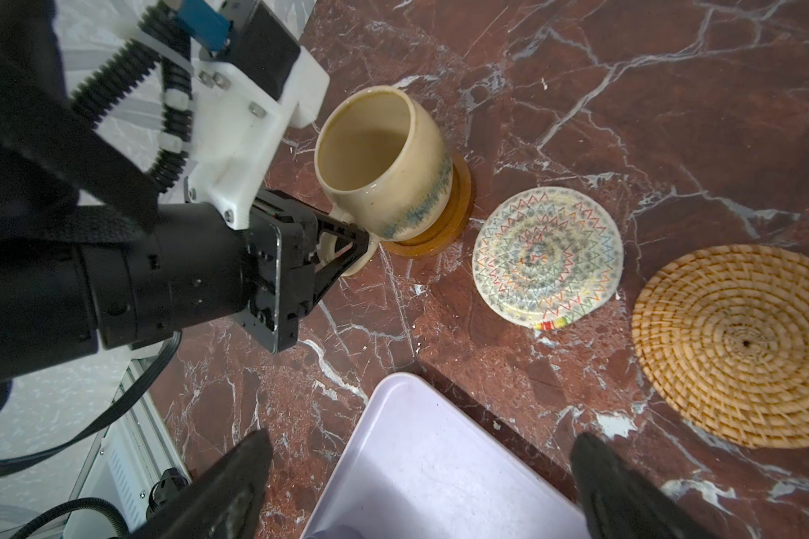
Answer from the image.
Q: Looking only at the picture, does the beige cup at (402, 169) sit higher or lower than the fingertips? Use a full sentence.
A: In the picture, the beige cup at (402, 169) appears higher than the fingertips.
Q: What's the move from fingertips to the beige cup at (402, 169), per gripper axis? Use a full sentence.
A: The end effector reaches the beige cup at (402, 169) with its fingertips after moving 1 centimetre left, 5 centimetres up and 15 centimetres forward.
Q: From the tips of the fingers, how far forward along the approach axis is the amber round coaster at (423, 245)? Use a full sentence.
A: Along where the gripper points, the separation between its tips and the amber round coaster at (423, 245) is 20 centimetres.
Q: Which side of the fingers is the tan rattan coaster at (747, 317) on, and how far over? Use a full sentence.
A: For the fingers to line up with the tan rattan coaster at (747, 317), the hand should shift 19 centimetres right.
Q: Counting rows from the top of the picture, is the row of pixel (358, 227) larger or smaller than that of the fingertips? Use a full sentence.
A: The row number is smaller for pixel (358, 227).
